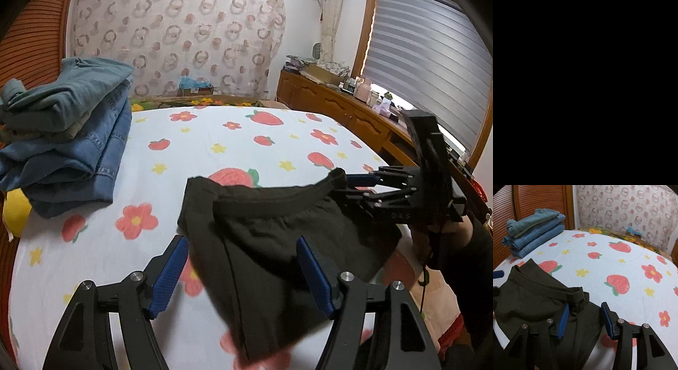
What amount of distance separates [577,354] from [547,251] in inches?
11.57

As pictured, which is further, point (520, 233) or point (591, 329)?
point (520, 233)

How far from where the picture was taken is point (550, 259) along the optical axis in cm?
25.0

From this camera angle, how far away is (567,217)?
112.8 centimetres

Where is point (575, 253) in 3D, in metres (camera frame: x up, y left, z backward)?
(0.070, 0.028, -0.263)

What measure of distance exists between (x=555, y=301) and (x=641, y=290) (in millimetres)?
167

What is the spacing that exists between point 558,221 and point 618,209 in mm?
1756

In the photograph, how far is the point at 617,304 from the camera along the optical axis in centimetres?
14.7

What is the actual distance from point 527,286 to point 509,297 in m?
0.042

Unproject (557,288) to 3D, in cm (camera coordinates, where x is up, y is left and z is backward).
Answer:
(-1.7, 4.4, -13.9)

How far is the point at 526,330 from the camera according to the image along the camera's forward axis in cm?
5.6

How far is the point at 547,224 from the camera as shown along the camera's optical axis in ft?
1.076

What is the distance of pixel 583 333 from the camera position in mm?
103

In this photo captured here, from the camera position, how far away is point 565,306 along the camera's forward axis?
0.104m

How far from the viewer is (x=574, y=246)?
297 mm

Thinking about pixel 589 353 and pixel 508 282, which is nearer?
pixel 589 353

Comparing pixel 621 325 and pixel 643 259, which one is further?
pixel 643 259

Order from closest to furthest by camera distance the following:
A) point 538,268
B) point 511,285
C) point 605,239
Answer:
point 511,285 < point 538,268 < point 605,239

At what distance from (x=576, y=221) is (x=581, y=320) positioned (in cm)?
236.9

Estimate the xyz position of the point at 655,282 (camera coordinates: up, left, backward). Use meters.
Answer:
(-0.008, -0.171, -0.180)

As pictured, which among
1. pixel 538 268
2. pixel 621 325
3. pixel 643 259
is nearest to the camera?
pixel 621 325

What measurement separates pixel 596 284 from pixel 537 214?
379mm

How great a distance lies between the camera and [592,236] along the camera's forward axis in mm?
358
